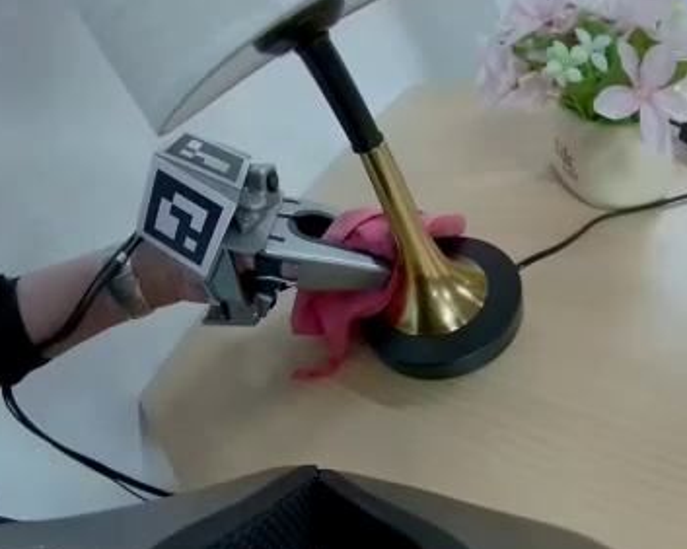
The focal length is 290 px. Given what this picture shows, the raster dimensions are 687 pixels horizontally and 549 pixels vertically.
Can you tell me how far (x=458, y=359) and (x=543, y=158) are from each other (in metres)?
0.290

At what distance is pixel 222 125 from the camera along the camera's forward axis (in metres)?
0.463

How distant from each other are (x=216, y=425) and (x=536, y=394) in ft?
0.942

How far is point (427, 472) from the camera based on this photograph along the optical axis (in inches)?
6.05

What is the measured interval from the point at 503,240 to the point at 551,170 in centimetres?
12.8

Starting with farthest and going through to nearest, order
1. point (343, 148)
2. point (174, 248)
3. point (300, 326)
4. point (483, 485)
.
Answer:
point (343, 148), point (300, 326), point (174, 248), point (483, 485)

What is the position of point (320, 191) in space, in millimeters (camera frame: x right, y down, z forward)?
(-42, -155, 545)

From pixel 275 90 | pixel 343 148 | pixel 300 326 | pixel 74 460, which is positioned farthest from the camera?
pixel 343 148

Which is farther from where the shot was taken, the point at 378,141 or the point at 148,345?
the point at 148,345

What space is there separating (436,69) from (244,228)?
1.114m

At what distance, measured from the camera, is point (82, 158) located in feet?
1.043

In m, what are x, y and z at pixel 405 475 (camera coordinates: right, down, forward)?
(0.042, 0.126, 0.158)

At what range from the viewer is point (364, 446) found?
18.4 cm

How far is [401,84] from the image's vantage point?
813 mm

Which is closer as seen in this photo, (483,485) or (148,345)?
(483,485)

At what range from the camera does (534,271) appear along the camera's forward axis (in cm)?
22.2

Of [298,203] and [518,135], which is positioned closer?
[298,203]

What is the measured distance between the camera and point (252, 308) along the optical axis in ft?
0.784

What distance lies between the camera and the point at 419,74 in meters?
0.878

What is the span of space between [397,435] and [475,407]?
0.056 m

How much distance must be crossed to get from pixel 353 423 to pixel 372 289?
104 mm

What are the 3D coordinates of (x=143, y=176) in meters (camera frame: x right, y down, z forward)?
(-0.293, -0.156, 0.382)

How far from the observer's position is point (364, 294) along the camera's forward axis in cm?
22.8
